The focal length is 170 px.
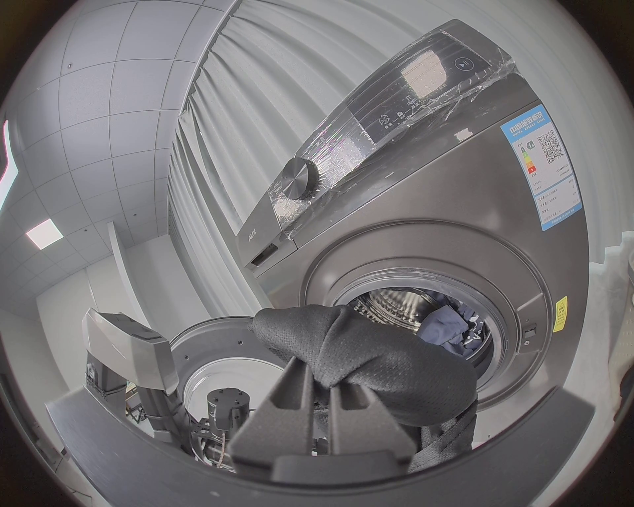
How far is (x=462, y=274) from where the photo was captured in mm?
163

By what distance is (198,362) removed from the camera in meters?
0.276

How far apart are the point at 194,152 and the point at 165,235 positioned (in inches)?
122.65

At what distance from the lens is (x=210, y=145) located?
3.993ft

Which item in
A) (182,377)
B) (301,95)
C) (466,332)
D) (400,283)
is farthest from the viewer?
(301,95)

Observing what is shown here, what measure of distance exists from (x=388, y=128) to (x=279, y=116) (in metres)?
1.028

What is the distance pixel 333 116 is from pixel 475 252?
228mm

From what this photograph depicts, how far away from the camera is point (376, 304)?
61.9 cm

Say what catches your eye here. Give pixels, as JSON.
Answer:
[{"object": "bunched cloth", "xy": [383, 360]}]

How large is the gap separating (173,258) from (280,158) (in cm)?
381.8

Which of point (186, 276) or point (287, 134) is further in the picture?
point (186, 276)

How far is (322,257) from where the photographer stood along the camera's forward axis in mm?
276

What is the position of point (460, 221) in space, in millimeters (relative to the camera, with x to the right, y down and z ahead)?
(147, -32, 142)

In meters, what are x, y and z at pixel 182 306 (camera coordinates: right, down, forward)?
(-2.813, 1.119, 2.929)

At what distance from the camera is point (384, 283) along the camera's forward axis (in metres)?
0.224

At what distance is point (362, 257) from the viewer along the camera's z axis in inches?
9.30

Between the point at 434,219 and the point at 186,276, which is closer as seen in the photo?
the point at 434,219

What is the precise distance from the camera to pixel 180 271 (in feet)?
10.288
